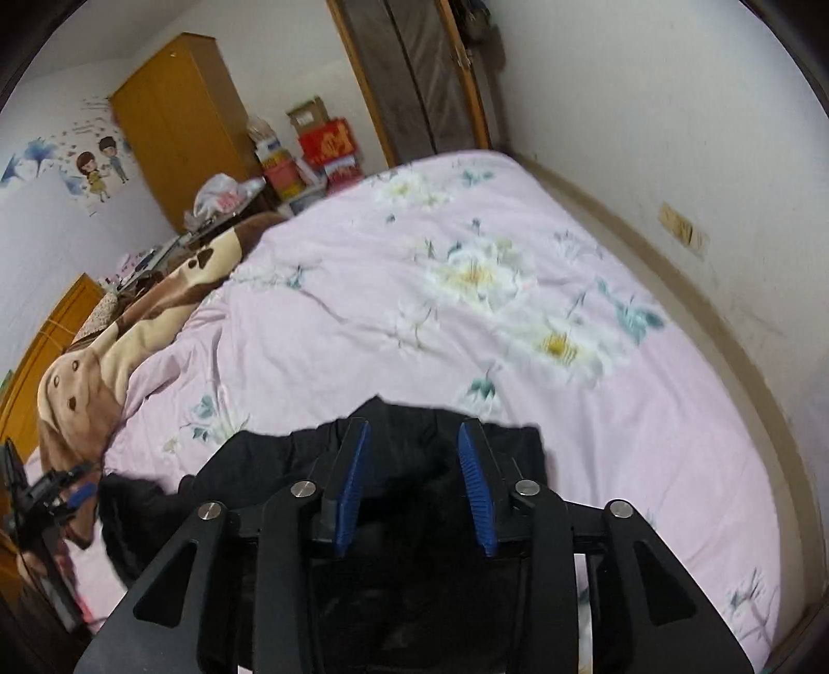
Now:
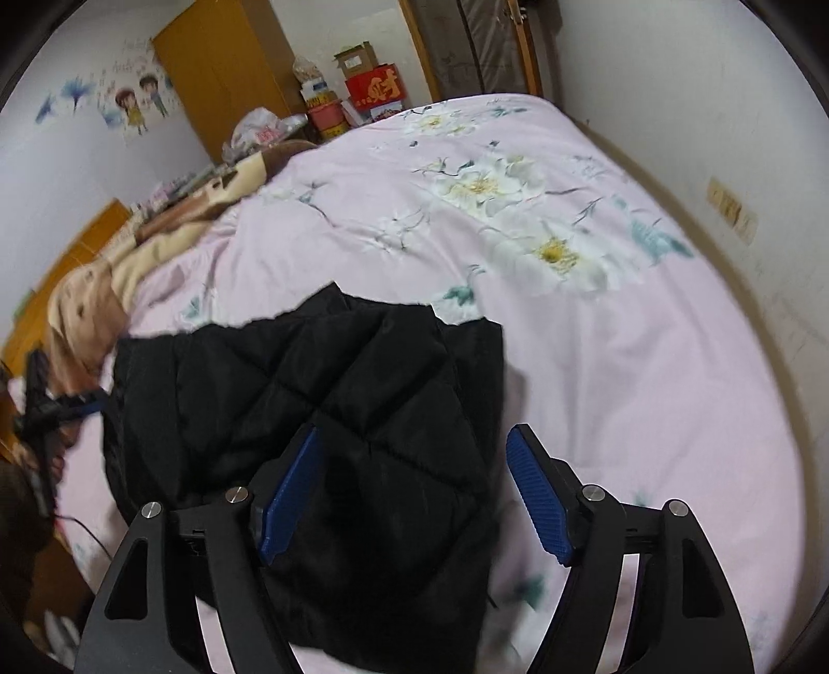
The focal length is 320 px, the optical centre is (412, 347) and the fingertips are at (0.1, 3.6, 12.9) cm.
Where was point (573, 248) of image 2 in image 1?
[572, 341]
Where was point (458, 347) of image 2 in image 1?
[514, 451]
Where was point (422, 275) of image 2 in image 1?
[444, 373]
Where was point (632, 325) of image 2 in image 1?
[626, 401]
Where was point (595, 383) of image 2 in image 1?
[605, 450]
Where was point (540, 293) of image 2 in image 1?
[553, 386]
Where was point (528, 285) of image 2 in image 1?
[542, 380]
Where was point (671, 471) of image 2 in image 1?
[663, 500]
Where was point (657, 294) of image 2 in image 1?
[642, 372]
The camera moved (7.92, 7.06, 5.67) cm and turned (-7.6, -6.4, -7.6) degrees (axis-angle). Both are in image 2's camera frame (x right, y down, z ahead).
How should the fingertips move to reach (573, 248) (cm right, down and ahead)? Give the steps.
Match in image 1: (572, 341)
Lens distortion: too large to triangulate
Depth ≈ 26.6 cm
Right of the camera ≈ 15.4 cm
Down from the camera ≈ -9.5 cm
From the fingertips = (right, down, depth) − fingertips = (15.4, -9.5, 26.6) − (0.1, 3.6, 12.9) = (15.3, -13.1, 13.7) cm
Between the fingers? no
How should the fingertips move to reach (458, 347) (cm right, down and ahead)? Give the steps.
Match in image 1: (514, 451)
Lens distortion: too large to triangulate
Depth ≈ 20.2 cm
Right of the camera = (x − centre x) × depth ÷ focal length = (458 − 412) × 20.2 ÷ 320 = 2.9 cm
Down from the camera = (y − centre y) × depth ÷ focal length = (347 − 347) × 20.2 ÷ 320 = 0.0 cm
From the fingertips = (right, down, depth) − fingertips = (2.9, 0.0, 20.2) − (0.1, 3.6, 12.9) = (2.8, -3.6, 7.3) cm
Between the fingers? no
